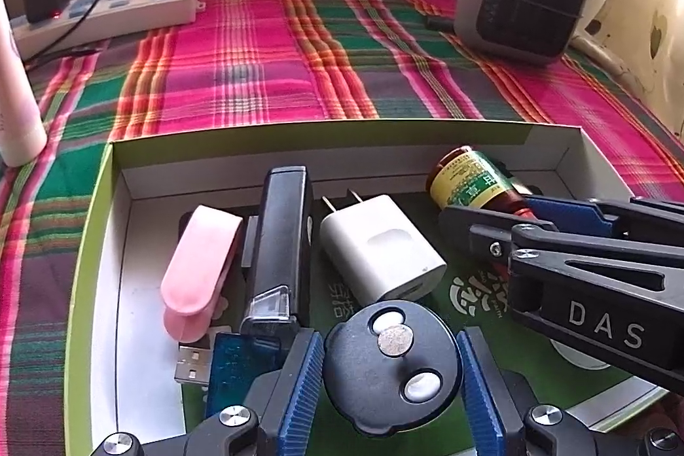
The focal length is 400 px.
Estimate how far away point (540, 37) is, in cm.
31.9
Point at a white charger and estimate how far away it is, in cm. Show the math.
Position in the image: (380, 247)
Opposite edges: (340, 275), (408, 218)
Apparent span = √((408 − 340)² + (275 − 218)²) = 89 px
True span ≈ 3.4 cm
Distance = focal length × true span ÷ apparent span = 400 × 3.4 ÷ 89 = 15.3 cm
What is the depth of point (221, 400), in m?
0.104
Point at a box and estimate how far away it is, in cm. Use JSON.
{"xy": [321, 130], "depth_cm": 16.6}
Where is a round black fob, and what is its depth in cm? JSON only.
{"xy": [393, 376], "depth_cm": 10.8}
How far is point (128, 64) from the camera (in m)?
0.231
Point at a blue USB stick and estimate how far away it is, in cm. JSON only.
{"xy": [220, 366], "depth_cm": 11.1}
